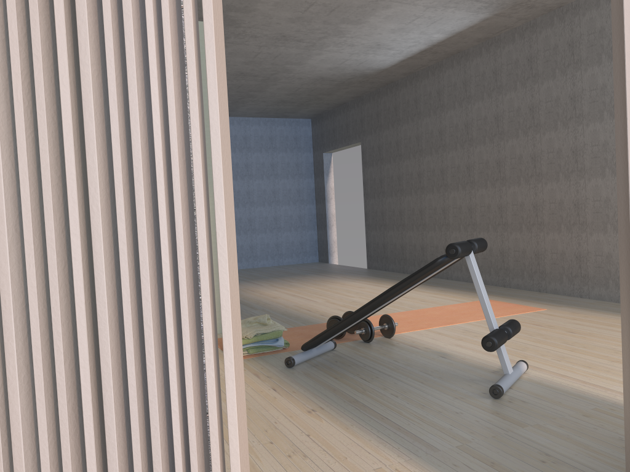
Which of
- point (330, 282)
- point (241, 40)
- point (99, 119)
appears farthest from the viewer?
point (330, 282)

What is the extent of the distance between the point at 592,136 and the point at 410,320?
2391mm

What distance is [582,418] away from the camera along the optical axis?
2315 mm

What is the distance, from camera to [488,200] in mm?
6222

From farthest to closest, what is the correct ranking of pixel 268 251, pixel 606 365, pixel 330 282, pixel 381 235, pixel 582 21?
pixel 268 251 > pixel 381 235 > pixel 330 282 > pixel 582 21 > pixel 606 365

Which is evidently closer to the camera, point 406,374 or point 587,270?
point 406,374

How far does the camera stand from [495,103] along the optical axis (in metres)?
6.03

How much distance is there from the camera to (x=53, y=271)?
75 centimetres

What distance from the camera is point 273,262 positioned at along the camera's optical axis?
10.2 metres

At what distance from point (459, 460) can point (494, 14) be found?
15.0ft

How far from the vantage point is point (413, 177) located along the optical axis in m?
7.55

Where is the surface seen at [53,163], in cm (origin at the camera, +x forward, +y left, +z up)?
(75, 36, 10)

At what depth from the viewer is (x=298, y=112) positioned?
980cm

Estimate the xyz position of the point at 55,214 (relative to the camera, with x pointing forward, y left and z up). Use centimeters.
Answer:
(75, 36, 3)

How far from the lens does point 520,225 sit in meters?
5.81

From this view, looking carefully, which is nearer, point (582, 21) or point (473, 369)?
point (473, 369)

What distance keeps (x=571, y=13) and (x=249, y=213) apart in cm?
633

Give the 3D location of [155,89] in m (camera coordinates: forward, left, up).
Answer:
(0.80, 0.23, 0.21)

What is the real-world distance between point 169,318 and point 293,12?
466 cm

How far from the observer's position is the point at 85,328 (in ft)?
2.49

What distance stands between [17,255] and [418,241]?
7.04 m

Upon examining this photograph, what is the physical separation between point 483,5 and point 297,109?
4843 millimetres

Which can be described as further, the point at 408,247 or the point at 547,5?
the point at 408,247
